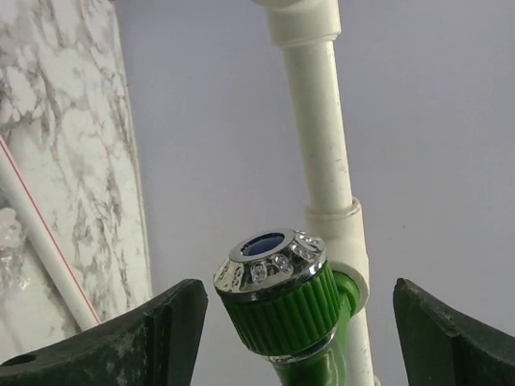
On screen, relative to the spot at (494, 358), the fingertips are higher.
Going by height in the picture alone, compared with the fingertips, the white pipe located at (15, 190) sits higher.
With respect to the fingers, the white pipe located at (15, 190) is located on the left.
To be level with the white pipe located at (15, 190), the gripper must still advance 23 centimeters.
